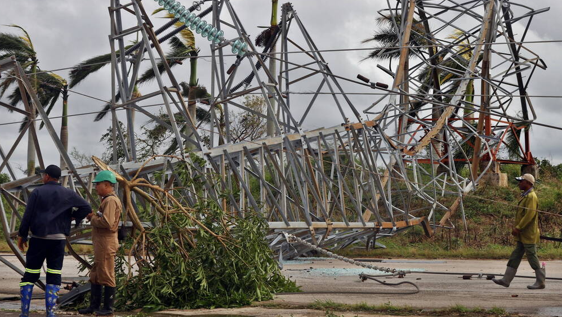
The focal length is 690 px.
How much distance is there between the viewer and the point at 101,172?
938 cm

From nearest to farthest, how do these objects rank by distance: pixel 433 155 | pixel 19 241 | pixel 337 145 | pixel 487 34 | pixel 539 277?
pixel 19 241 < pixel 539 277 < pixel 337 145 < pixel 487 34 < pixel 433 155

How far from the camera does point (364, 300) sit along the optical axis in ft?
34.0

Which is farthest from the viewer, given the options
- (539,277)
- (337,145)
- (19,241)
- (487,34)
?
(487,34)

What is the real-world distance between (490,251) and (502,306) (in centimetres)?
1272

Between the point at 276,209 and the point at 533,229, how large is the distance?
5690 mm

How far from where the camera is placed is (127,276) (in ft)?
32.5

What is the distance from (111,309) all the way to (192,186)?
2.69 meters

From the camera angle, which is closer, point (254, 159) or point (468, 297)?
point (468, 297)

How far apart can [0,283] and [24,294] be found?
18.6 ft

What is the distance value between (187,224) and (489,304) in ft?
14.5

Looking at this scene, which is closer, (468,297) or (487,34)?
(468,297)

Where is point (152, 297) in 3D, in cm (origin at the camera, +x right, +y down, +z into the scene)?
(-178, 191, 959)

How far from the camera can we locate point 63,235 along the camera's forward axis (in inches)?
364

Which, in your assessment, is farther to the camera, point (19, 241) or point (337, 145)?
point (337, 145)

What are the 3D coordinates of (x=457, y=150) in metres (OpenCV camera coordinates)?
(8.75, -0.39, 34.26)

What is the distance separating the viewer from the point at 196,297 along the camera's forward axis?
9.96 meters

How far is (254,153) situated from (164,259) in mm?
5799

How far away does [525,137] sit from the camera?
26.8 m

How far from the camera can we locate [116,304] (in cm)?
983

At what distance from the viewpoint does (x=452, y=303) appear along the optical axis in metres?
9.72

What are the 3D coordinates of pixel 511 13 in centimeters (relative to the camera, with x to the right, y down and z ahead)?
(635, -401, 1905)

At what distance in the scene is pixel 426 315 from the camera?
8656 millimetres
